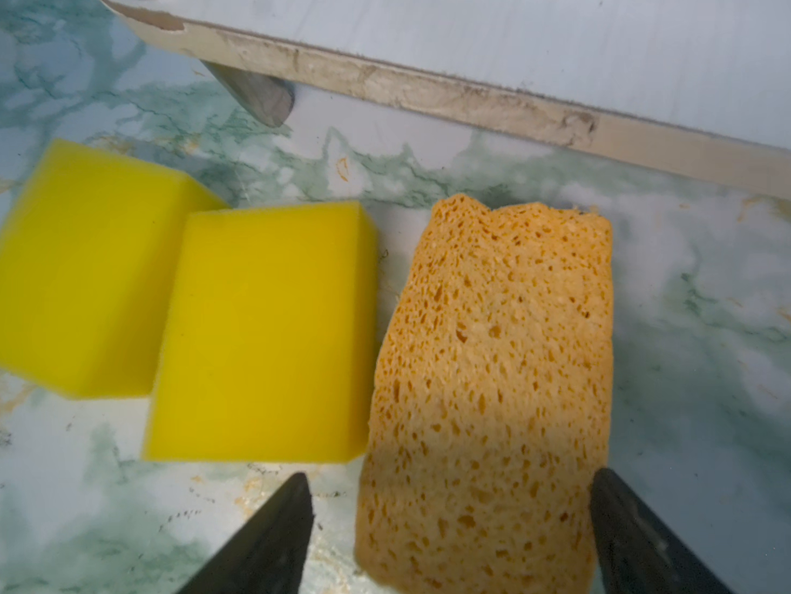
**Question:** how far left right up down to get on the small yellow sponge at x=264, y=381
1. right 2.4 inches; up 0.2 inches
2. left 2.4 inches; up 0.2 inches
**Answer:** 2. left 2.4 inches; up 0.2 inches

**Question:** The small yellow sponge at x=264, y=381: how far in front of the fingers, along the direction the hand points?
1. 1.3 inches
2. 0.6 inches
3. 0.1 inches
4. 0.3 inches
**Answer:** 1. 1.3 inches

